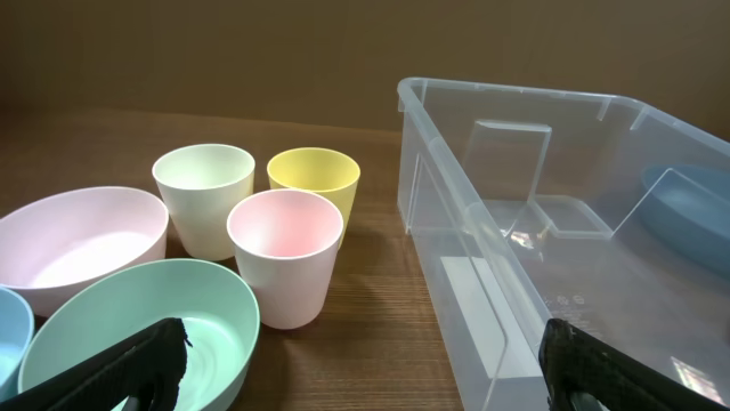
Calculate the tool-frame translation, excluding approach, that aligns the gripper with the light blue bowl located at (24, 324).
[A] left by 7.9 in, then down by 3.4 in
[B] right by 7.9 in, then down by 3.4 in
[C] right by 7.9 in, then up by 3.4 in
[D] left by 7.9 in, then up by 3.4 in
[A]
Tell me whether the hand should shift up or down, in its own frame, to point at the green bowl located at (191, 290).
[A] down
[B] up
[A]
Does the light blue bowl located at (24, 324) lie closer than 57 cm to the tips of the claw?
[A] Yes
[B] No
[A]
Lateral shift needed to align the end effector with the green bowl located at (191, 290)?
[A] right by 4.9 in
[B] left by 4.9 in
[B]
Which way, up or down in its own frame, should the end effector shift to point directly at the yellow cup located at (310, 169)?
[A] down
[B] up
[A]
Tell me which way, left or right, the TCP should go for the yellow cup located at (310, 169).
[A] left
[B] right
[A]
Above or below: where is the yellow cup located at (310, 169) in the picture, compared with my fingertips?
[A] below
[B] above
[B]
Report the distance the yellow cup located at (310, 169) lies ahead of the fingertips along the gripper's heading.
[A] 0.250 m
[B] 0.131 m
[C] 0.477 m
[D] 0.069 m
[A]
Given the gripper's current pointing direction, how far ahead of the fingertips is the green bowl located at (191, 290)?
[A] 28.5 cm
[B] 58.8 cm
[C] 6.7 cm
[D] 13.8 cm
[D]
